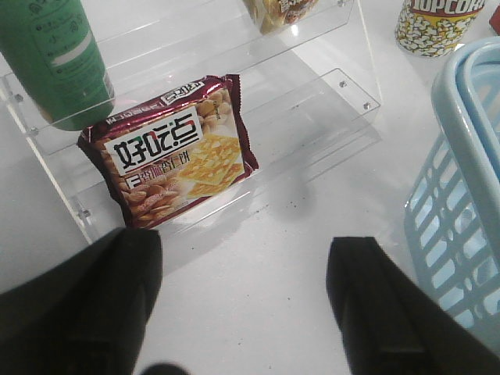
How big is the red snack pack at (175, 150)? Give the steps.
Actual size ≈ 13.6 cm
Endpoints: (106, 183), (241, 120)
Size in pixels = √((241 - 106)² + (183 - 120)²) = 149 px
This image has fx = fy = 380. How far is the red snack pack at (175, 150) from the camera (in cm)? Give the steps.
Distance from the camera = focal length · actual size / size in pixels = 380 · 13.6 / 149 = 34.7 cm
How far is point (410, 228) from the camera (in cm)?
38.4
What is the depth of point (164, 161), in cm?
34.1
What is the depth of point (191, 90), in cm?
33.7
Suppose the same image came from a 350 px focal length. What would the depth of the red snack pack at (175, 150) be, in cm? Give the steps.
Distance from the camera = focal length · actual size / size in pixels = 350 · 13.6 / 149 = 31.9 cm
